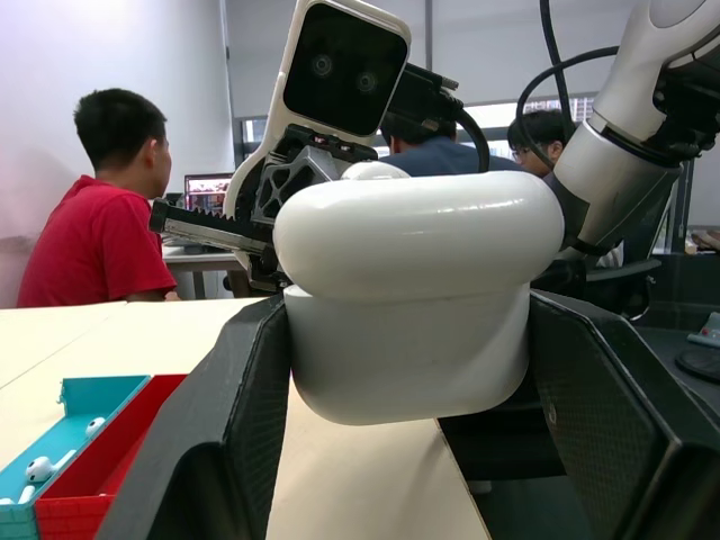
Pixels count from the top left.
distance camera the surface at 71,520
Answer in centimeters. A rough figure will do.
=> 23 cm
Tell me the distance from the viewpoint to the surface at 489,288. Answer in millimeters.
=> 81 mm
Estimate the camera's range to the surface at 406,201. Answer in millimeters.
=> 77 mm
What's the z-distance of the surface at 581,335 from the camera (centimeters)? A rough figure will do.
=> 7 cm
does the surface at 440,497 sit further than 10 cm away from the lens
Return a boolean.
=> True
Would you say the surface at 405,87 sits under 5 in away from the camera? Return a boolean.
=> False
